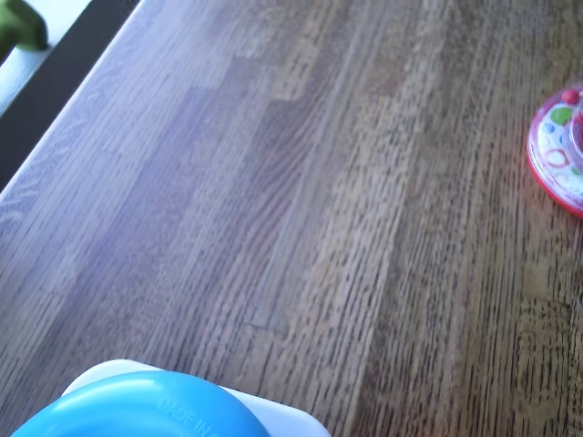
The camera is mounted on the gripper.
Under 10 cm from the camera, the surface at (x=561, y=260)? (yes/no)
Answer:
No.
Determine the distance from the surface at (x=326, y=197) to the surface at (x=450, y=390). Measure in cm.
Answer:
11.7 cm.
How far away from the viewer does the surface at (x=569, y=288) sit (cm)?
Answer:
21.9 cm.
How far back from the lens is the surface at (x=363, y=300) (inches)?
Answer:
9.3 in.
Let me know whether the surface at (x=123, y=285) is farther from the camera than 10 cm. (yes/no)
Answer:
Yes.
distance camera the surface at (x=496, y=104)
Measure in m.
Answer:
0.283 m.
